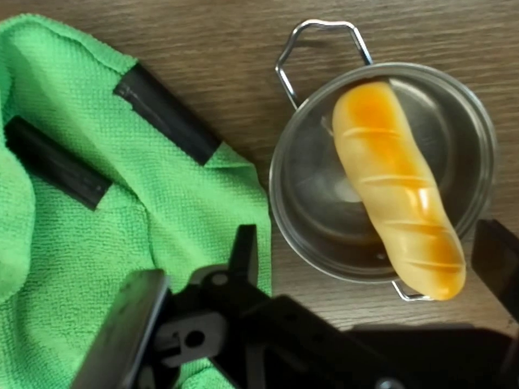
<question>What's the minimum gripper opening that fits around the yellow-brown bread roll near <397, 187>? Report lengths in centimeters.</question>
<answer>3.1</answer>
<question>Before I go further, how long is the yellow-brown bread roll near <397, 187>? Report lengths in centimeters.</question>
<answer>9.8</answer>
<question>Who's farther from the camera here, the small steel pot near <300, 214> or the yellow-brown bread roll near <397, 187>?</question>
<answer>small steel pot</answer>
